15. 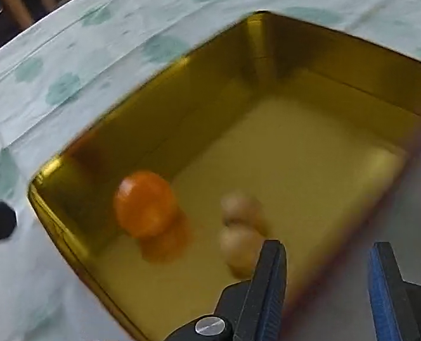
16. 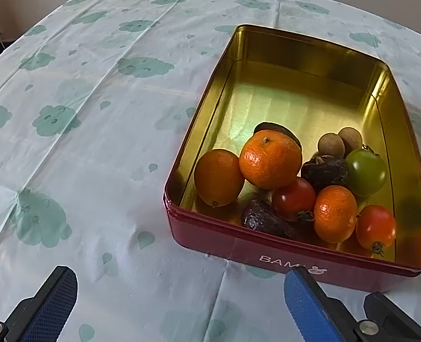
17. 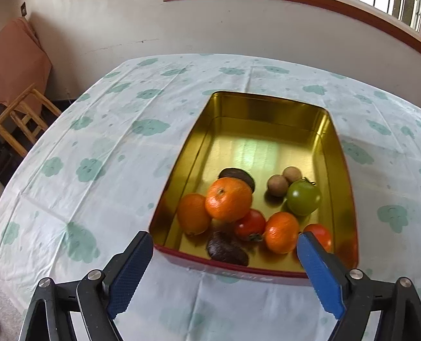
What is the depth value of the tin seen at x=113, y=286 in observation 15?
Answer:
23.2cm
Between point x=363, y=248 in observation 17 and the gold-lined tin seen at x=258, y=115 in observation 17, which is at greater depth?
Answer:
The gold-lined tin seen at x=258, y=115 in observation 17
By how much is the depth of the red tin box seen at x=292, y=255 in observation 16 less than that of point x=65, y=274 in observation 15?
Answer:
9.7cm
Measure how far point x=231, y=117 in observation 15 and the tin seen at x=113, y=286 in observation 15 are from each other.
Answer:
15.2cm
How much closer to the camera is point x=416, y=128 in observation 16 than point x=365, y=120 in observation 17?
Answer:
4.8cm
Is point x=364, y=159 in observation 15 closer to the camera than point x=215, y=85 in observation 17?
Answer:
Yep
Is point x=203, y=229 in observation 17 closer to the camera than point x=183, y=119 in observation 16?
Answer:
Yep
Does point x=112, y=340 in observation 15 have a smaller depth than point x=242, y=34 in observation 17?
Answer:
Yep
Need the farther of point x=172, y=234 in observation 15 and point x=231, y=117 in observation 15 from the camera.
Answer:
Point x=231, y=117 in observation 15
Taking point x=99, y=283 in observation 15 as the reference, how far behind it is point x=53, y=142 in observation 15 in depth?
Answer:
10.5cm
